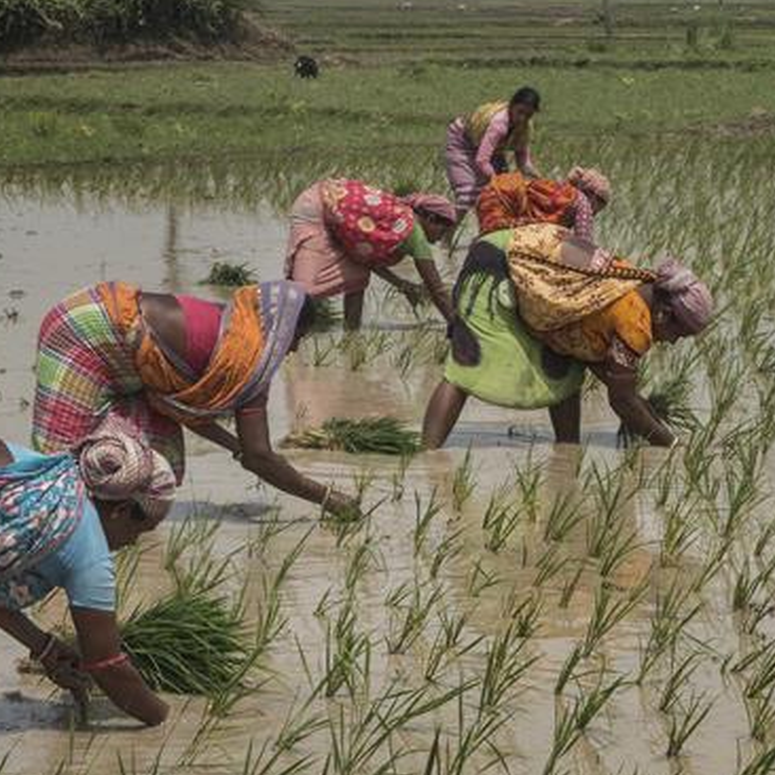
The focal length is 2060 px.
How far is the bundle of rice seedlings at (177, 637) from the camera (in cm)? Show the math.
Edge pixels: (124, 643), (246, 643)
Physical size: about 29.1 cm
Size in the image = 246 - 124 = 122 px
Distance from the camera = focal length * physical size / size in the image = 2060 * 29.1 / 122 = 491.4 cm
